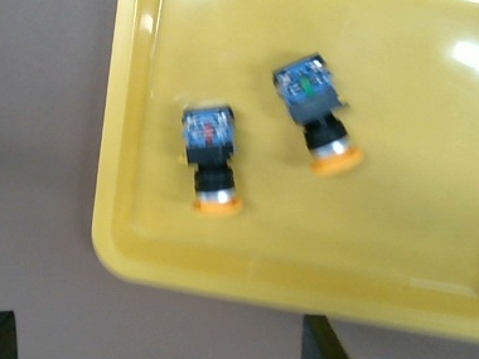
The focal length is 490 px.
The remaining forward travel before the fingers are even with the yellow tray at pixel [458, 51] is 19 cm.
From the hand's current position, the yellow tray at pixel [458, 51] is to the right.
